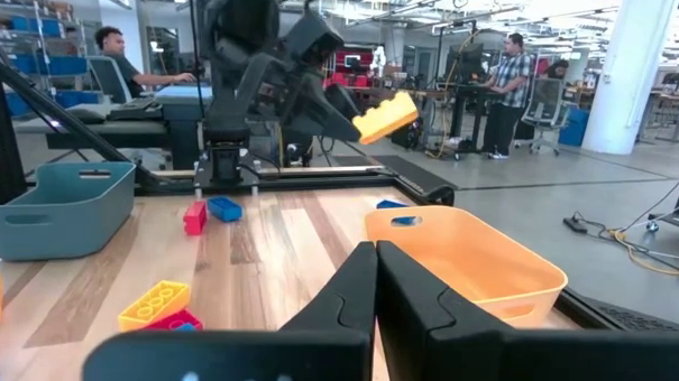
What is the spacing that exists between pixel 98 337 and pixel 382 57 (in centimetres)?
495.5

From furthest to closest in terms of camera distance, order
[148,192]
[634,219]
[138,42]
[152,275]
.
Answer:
[138,42]
[634,219]
[148,192]
[152,275]

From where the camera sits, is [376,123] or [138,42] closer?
[376,123]

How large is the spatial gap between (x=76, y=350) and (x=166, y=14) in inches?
191.13

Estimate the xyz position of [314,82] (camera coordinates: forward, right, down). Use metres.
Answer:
(0.366, -0.025, -0.109)

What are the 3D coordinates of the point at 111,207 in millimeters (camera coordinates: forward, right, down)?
(499, -317, 24)

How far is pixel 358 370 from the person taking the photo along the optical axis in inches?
1.41

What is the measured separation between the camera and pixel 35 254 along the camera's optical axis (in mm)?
442

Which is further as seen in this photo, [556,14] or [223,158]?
[556,14]

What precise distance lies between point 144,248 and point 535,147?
19.217ft

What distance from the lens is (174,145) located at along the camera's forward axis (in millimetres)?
1108

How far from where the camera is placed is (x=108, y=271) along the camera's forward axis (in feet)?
1.441

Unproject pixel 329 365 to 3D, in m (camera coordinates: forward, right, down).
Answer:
(0.035, -0.001, 0.017)

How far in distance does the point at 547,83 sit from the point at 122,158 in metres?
4.880

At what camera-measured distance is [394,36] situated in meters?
4.875

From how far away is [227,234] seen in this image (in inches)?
21.82

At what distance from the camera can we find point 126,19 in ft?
13.737

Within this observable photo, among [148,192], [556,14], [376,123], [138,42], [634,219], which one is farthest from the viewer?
[556,14]

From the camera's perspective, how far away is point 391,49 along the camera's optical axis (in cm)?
492.7

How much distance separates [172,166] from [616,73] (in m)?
5.354

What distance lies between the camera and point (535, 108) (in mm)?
4520

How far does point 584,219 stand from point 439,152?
215.9cm

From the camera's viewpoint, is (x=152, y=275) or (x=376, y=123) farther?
(x=152, y=275)
